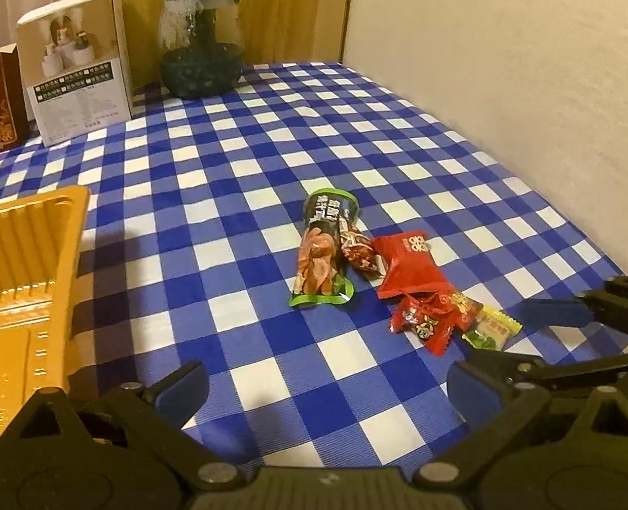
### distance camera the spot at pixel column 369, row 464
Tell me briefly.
Estimated at 17.3 centimeters.

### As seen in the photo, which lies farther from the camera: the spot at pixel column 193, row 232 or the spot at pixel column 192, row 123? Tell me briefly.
I think the spot at pixel column 192, row 123.

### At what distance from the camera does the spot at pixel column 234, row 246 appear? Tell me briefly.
Estimated at 28.7 centimeters.

